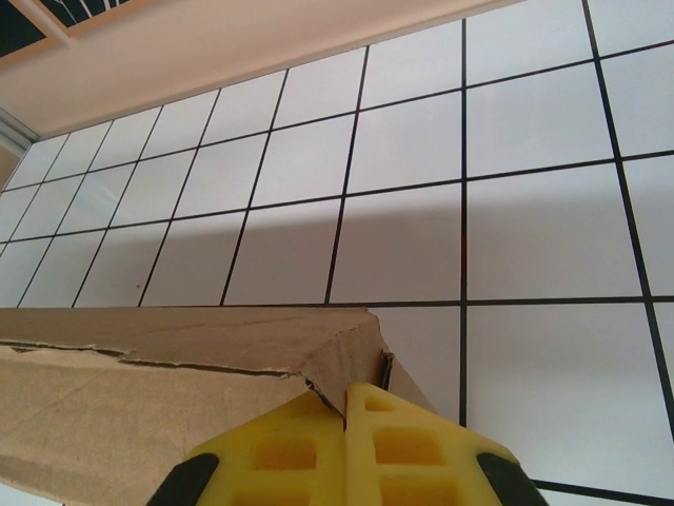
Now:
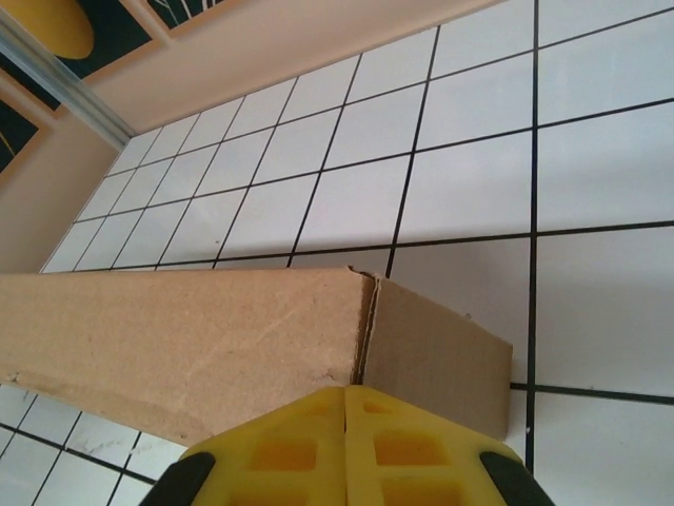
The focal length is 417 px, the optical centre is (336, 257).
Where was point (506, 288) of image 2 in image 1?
[438, 361]
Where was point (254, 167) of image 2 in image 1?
[175, 196]
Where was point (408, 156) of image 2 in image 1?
[338, 200]
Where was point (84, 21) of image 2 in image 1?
out of view
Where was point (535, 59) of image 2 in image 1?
[463, 101]
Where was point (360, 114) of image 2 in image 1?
[288, 143]
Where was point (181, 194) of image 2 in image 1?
[95, 222]
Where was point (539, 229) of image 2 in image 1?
[469, 296]
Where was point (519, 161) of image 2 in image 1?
[449, 217]
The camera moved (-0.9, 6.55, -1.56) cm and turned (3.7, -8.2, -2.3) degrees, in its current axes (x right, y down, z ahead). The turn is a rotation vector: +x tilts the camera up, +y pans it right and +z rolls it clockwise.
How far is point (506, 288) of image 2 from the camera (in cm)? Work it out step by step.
In image 1: (438, 361)
Lens distortion: small
Without the rotation = (438, 361) rotated by (-3.7, 8.2, 2.3) degrees = (502, 401)
Parallax in y = 401 - 288 = 113 px
Pixels from centre = 401 - 257 = 144 px
Depth = (focal length * move down - pixels from centre * move ahead) / parallax = (417 * 6.55 - 144 * (-1.56)) / 113 = (2731.35 - (-224.64)) / 113 = 2955.99 / 113 = 26.2 cm
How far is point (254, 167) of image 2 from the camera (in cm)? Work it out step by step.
In image 1: (175, 196)
Lens distortion: small
Without the rotation = (175, 196) rotated by (-3.7, 8.2, 2.3) degrees = (243, 220)
Parallax in y = 220 - 167 = 53 px
Pixels from centre = 220 - 257 = -37 px
Depth = (focal length * move down - pixels from centre * move ahead) / parallax = (417 * 6.55 - (-37) * (-1.56)) / 53 = (2731.35 - 57.72) / 53 = 2673.63 / 53 = 50.4 cm
